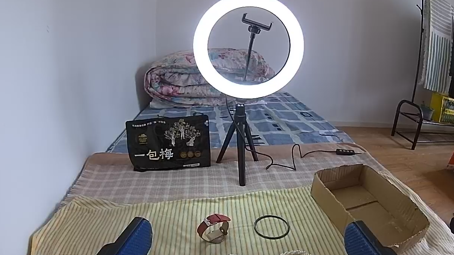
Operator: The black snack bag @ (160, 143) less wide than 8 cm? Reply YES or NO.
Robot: NO.
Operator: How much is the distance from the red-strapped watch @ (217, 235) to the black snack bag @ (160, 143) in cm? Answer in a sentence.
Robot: They're about 32 cm apart.
